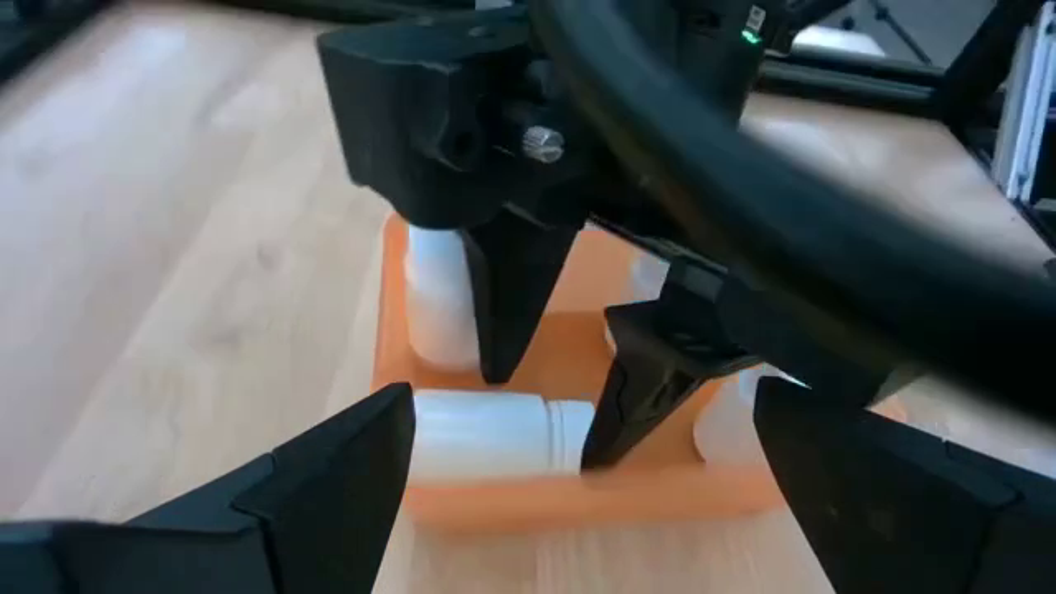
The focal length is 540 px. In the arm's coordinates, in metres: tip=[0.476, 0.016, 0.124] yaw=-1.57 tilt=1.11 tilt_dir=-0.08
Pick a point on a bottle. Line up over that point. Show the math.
Bottle: pixel (489, 434)
Going straight down, the gripper lands at: (509, 576)
Offset right in the picture ~ -0.013 m
Offset up in the picture ~ 0.041 m
Picture right, in the arm's axes = (cos(yaw), sin(yaw)) = (cos(-1.57), sin(-1.57)) = (0.001, -1.000)
Picture up, in the arm's axes = (-sin(yaw), cos(yaw)) = (1.000, 0.001)
Move = offset right * picture right + offset up * picture up = -0.013 * (0.001, -1.000) + 0.041 * (1.000, 0.001) = (0.041, 0.013) m
Goal = tip + move = (0.476, 0.016) + (0.041, 0.013) = (0.517, 0.029) m
Length of the move = sqrt(0.041**2 + 0.013**2) = 0.043 m
Lined up to begin with (within 0.02 m)? 0.043 >= 0.02, so no
